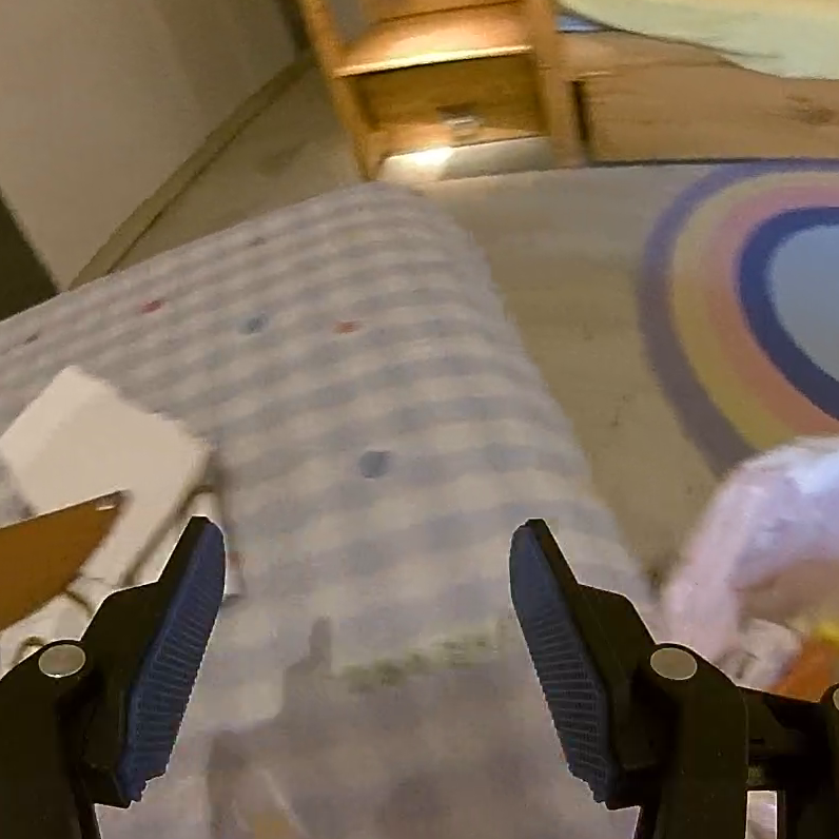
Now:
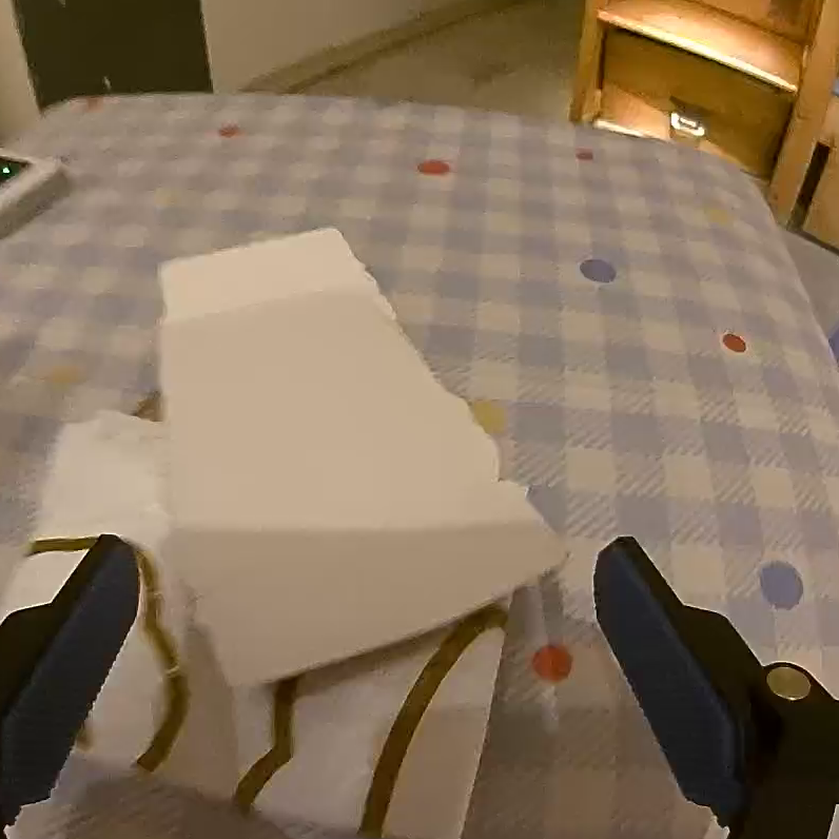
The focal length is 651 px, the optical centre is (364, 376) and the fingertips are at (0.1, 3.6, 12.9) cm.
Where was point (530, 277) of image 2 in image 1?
[212, 350]
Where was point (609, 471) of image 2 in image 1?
[258, 445]
